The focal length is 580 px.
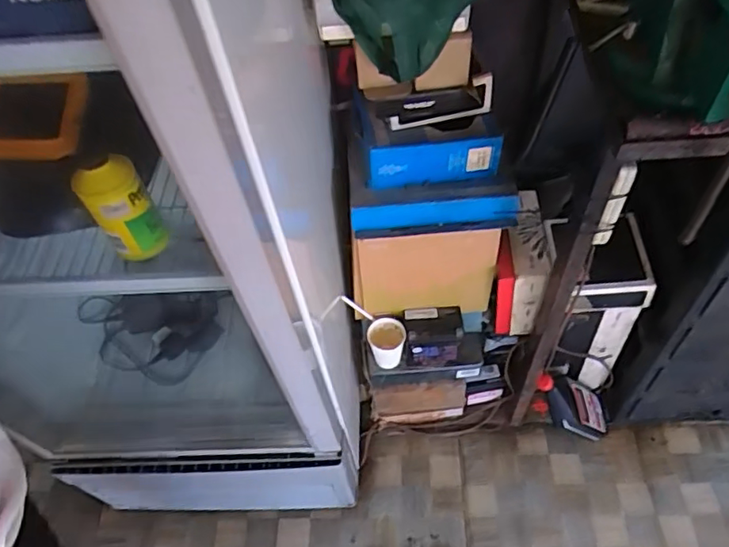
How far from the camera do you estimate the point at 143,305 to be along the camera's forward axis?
1102 mm

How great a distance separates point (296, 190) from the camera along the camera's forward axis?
3.464 ft

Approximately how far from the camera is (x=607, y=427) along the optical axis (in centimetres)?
125.7

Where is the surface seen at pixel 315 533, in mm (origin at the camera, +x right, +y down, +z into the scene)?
(-100, 538, 1208)

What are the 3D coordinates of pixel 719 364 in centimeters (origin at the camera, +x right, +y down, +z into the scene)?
(66.0, 16.9, 105.5)

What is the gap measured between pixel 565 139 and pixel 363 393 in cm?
70.4

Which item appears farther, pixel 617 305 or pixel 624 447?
pixel 624 447

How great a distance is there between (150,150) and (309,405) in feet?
1.382

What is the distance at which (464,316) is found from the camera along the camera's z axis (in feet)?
3.752

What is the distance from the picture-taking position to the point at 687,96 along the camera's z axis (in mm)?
594

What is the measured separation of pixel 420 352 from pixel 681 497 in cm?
64.1

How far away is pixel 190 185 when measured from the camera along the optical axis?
1.594 ft

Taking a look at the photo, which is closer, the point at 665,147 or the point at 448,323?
the point at 665,147

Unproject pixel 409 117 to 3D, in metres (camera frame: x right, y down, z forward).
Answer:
(0.069, -0.240, 0.882)

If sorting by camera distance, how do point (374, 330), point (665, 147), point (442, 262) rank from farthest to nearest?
point (374, 330) > point (442, 262) > point (665, 147)

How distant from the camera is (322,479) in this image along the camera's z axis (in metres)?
1.062

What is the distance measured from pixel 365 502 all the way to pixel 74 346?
0.668 meters

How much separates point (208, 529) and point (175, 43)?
3.691ft

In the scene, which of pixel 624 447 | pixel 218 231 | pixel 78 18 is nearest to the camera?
pixel 78 18

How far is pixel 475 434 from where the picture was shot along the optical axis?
51.34 inches

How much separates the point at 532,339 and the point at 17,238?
0.873m

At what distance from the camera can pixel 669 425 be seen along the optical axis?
1.275m
